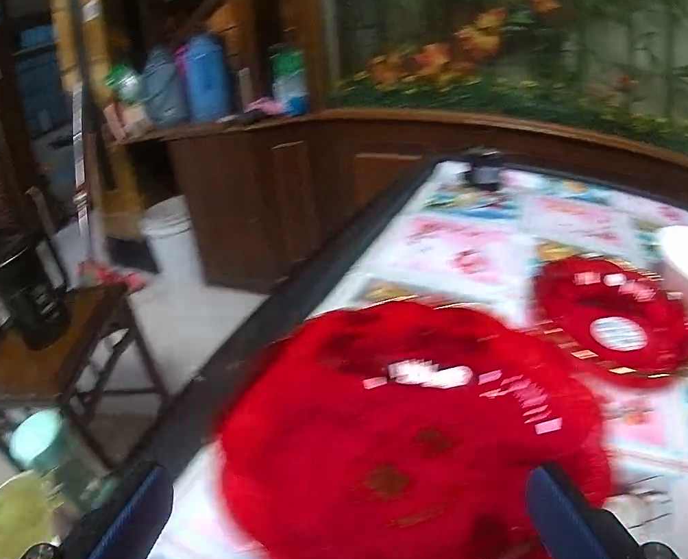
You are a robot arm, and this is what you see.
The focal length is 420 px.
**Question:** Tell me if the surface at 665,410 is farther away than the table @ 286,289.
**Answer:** No.

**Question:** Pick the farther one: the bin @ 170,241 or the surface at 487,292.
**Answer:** The bin @ 170,241.

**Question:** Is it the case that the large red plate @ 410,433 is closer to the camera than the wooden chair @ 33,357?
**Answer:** Yes.

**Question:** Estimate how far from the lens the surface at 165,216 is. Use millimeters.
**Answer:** 1807 mm.

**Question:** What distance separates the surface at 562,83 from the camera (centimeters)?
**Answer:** 112.2 cm.

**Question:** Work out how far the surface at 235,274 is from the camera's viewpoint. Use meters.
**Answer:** 1.754 m.

